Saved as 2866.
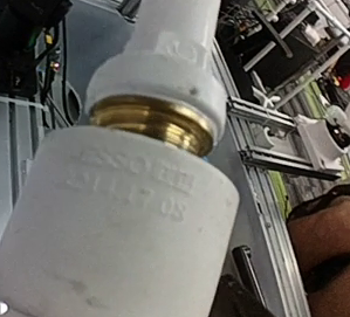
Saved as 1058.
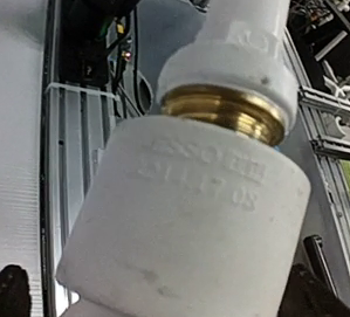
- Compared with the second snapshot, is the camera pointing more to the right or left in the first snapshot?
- right
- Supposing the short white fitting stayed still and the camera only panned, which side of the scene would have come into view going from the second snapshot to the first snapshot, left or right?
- right
